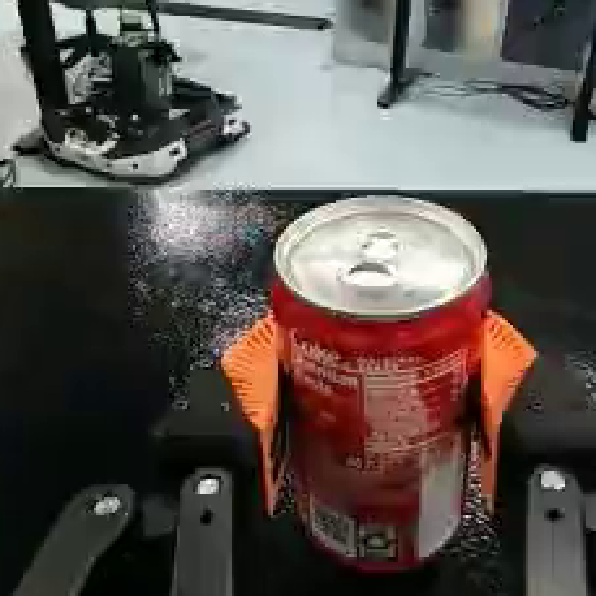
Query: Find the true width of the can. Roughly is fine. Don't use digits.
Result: five centimetres
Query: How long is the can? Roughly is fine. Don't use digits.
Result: eleven centimetres
